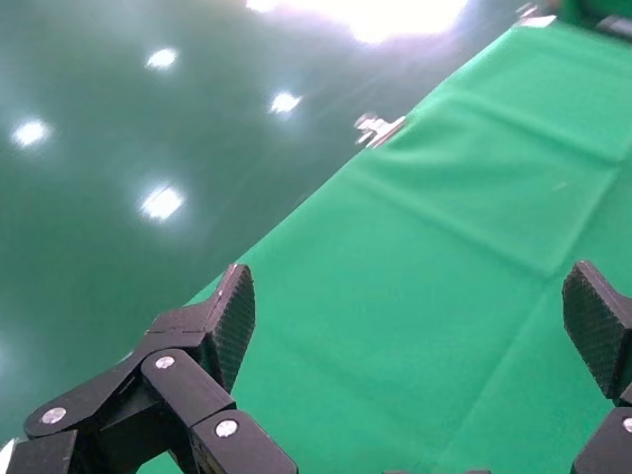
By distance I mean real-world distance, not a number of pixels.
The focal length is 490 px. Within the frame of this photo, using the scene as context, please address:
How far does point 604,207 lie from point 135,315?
610mm

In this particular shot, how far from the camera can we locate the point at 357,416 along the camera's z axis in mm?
471

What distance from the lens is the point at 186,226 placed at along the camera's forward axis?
633 millimetres

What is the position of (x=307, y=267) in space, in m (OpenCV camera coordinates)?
(-0.009, 0.037, 0.585)

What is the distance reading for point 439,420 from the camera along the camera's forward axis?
46.5 cm

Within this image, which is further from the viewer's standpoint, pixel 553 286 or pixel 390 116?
pixel 390 116

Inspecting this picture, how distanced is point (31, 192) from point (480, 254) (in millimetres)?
579

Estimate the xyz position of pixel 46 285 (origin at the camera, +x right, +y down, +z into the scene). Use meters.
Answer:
(-0.298, 0.055, 0.581)

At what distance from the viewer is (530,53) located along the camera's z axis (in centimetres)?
86.9

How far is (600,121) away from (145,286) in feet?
2.35

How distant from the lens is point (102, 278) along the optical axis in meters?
0.58

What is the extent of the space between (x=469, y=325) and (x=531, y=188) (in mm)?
250

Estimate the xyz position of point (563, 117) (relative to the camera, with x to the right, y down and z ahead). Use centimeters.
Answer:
(40.1, -19.4, 75.2)

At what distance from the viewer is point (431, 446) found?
17.72 inches

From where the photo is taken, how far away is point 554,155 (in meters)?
0.70

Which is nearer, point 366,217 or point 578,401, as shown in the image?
point 578,401

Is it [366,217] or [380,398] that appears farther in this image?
[366,217]

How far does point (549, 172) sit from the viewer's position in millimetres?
676

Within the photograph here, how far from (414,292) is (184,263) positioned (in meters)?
0.27

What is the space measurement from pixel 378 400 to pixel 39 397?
328 millimetres

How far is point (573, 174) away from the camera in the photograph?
26.38 inches
